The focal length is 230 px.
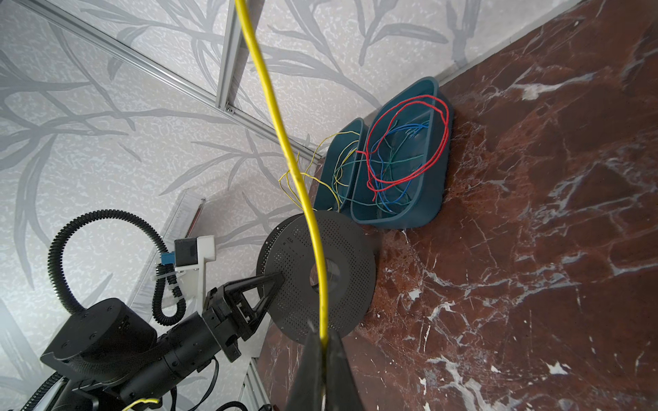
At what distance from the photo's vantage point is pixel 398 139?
19.33 inches

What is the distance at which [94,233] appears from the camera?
643 millimetres

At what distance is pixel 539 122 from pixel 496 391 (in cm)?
28.6

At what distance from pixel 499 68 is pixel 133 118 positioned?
2.991ft

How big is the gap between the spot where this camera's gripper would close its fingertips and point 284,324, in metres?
0.28

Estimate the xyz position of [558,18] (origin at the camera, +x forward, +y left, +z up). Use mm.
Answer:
(301, -309, 230)

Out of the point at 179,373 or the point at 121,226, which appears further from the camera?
the point at 121,226

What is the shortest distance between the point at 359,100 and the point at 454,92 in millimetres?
254

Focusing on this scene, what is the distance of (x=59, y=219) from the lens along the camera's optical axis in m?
0.61

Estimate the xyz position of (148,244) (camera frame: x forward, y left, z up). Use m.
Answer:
(0.698, 0.519, -0.105)

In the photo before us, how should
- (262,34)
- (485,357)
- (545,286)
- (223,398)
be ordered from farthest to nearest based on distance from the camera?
(223,398) → (262,34) → (485,357) → (545,286)

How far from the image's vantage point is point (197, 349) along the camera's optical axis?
0.905 ft

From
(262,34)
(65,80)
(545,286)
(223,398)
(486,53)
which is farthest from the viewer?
(223,398)

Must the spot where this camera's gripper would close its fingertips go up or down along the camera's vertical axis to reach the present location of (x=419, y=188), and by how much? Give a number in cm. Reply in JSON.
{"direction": "up", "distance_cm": 7.4}

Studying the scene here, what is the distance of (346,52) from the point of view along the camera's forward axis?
1.632 ft

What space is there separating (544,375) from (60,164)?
102.1 cm

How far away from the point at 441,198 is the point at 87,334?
44.1cm

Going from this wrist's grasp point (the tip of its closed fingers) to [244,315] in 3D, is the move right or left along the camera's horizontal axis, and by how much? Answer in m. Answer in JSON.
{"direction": "left", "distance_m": 0.100}

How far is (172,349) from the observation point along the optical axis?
0.887 feet

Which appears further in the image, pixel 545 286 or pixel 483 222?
pixel 483 222

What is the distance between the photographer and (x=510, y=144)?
0.983 feet

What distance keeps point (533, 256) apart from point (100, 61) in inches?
42.01

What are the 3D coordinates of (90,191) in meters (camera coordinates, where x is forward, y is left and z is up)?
(0.646, 0.643, 0.041)

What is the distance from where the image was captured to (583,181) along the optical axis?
227 millimetres

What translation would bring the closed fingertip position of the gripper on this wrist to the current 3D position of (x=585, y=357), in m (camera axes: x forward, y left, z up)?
(0.094, -0.217, -0.064)

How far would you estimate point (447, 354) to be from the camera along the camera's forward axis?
277mm

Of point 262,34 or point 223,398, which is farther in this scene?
point 223,398
